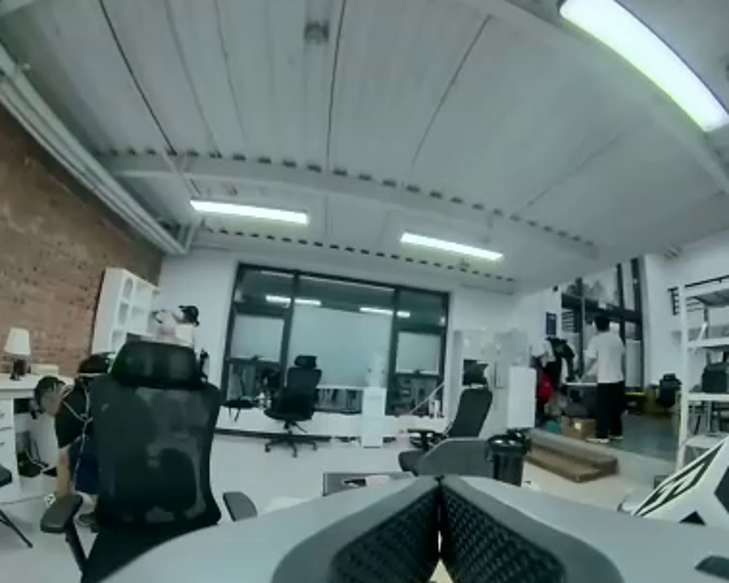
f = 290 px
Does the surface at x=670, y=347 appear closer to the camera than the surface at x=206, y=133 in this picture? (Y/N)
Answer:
N
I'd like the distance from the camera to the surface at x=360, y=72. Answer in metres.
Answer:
1.76 meters
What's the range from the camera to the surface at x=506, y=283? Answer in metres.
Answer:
4.89 meters
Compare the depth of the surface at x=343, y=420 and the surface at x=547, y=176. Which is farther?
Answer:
The surface at x=343, y=420
